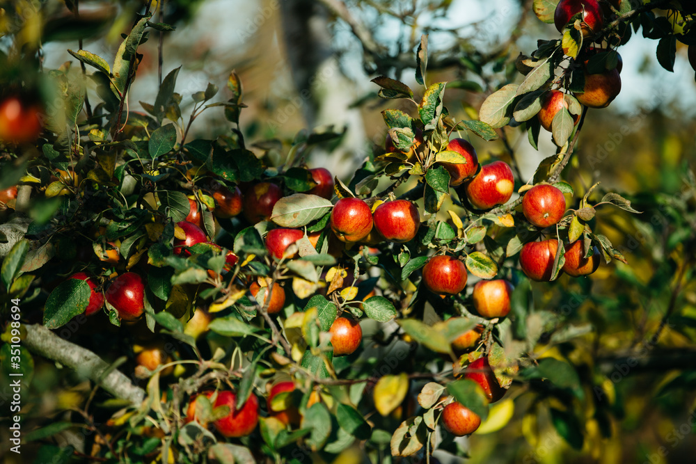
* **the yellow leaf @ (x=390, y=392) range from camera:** 0.596 metres
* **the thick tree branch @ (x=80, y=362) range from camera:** 0.799 metres
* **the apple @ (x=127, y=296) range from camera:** 0.733 metres
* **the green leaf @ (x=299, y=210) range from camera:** 0.757 metres
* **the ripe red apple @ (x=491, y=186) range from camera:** 0.780 metres
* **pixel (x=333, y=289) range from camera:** 0.772 metres
